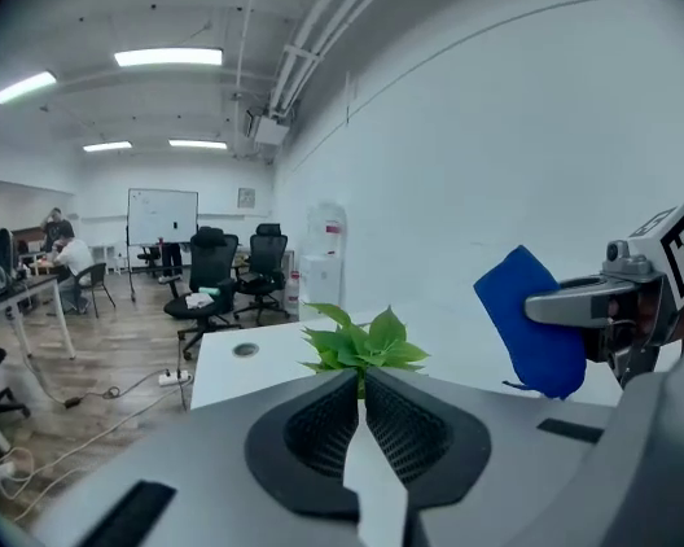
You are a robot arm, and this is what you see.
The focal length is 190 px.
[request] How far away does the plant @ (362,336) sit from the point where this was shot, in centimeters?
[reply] 26 cm.
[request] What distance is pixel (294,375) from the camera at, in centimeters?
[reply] 38 cm.
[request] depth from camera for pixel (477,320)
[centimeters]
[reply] 70 cm.
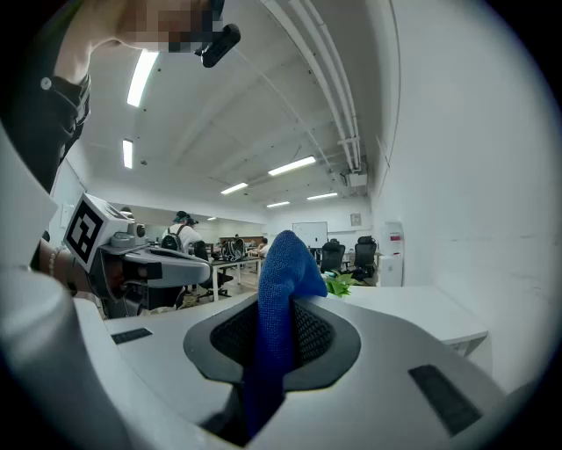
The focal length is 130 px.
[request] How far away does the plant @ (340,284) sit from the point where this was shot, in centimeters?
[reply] 56 cm.
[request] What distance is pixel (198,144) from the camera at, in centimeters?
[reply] 307 cm.
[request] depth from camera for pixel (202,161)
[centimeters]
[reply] 385 cm.
